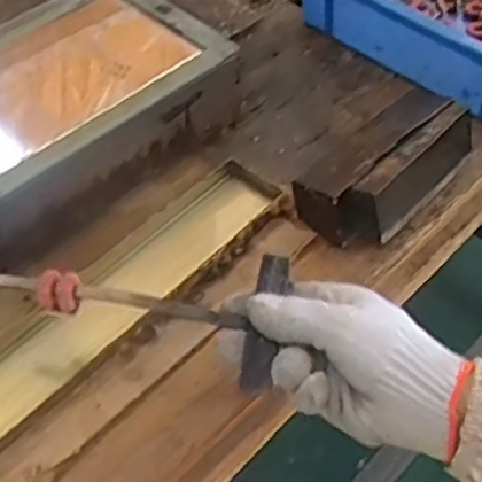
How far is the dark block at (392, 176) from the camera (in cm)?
60.0
